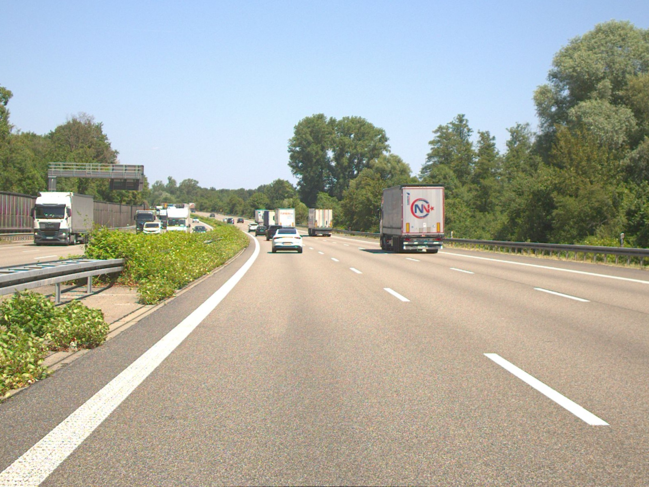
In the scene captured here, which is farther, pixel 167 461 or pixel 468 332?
pixel 468 332

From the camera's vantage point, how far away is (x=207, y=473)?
8637 mm

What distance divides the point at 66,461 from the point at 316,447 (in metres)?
1.76

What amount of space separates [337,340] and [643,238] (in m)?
45.6

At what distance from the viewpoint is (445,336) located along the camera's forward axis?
19.5 m

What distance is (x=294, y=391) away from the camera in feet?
42.3

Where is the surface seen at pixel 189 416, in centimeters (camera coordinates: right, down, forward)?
(-108, 138, 1114)

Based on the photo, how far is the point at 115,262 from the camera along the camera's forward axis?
30037 mm

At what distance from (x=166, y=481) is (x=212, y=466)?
0.53 metres

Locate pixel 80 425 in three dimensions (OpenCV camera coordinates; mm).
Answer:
(-1865, 1375, 10596)

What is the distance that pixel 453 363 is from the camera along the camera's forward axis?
51.1ft

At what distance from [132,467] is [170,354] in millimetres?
7669

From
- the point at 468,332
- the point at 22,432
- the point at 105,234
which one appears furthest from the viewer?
the point at 105,234

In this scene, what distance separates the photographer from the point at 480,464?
8.94 metres

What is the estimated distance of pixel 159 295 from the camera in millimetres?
27264

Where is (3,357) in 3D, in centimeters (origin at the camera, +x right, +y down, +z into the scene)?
(-284, 100, 1228)

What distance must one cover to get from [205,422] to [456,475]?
2775 millimetres

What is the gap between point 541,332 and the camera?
20161mm

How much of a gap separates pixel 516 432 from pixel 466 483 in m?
2.22

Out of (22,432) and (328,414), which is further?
(328,414)

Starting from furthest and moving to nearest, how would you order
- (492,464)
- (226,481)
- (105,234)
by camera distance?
(105,234) > (492,464) > (226,481)

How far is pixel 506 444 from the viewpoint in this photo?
32.6 ft

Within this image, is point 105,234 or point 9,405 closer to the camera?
point 9,405
